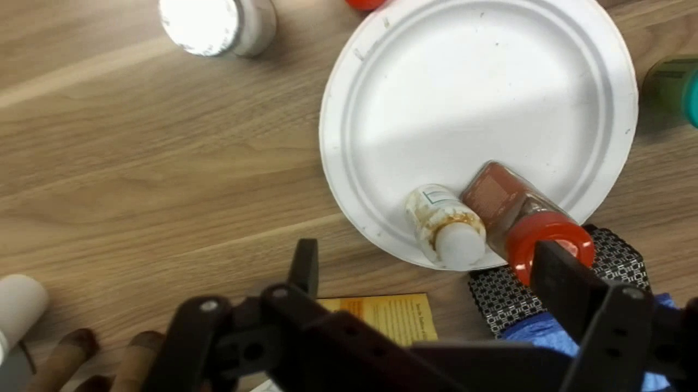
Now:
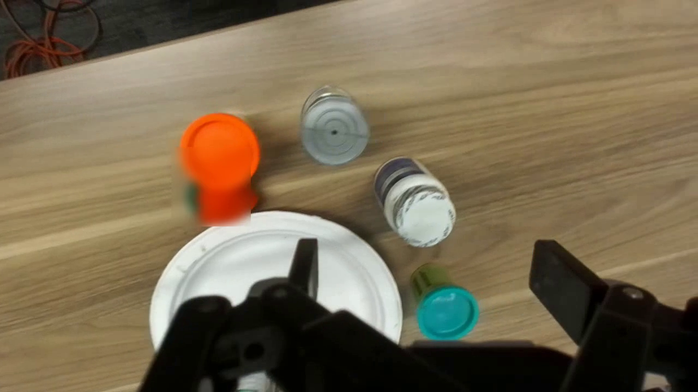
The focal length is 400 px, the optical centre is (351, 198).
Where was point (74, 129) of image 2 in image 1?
out of view
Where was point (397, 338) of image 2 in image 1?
[625, 153]
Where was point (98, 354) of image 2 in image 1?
[254, 185]
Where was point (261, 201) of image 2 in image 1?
out of view
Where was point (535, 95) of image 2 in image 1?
out of view
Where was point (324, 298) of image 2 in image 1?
[526, 105]
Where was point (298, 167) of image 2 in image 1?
out of view
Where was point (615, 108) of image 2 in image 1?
out of view
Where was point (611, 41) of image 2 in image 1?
out of view
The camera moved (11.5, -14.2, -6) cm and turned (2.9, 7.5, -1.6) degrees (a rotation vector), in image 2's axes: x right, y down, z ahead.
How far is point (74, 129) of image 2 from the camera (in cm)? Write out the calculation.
Same point in image 1: out of view, so can't triangulate
Depth: about 30.5 cm
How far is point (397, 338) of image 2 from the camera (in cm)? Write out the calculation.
Same point in image 1: (625, 153)
Lens distortion: small
With the camera's turn undone = (625, 153) rotated by (-2.9, -7.5, 1.6) degrees = (554, 182)
Disparity in x = 554 - 397 = 157 px
Pixels from centre = 554 - 351 = 203 px
Depth = (focal length * move right - pixels from centre * move ahead) / disparity = (400 * 11.5 - 203 * (-6)) / 157 = (4600 - (-1218)) / 157 = 5818 / 157 = 37.1 cm
